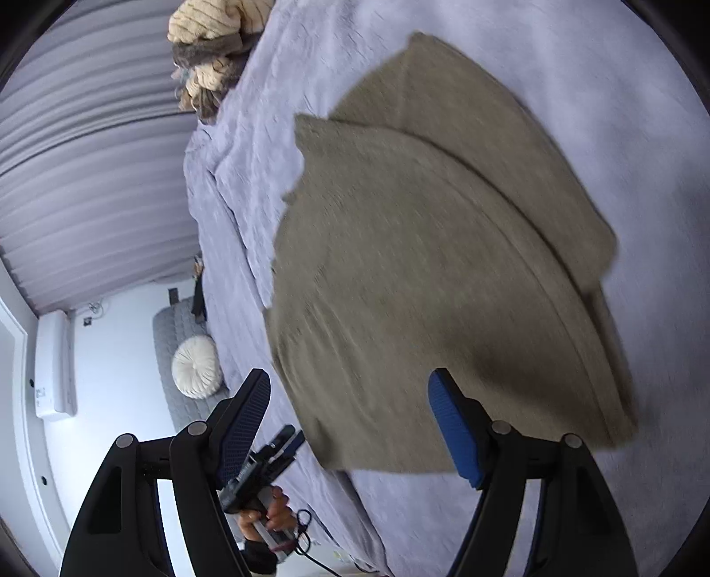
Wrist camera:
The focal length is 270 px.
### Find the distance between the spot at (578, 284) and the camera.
Looks like 77 mm.

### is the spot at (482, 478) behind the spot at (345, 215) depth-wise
no

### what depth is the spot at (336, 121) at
About 161 mm from the camera.

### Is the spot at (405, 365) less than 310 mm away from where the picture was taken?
yes

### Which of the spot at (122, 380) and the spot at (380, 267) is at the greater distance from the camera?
The spot at (122, 380) is further away.

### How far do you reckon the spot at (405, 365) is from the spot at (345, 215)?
roughly 116 mm

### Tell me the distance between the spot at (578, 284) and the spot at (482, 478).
77 mm or so.

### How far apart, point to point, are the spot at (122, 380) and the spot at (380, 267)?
2305 mm

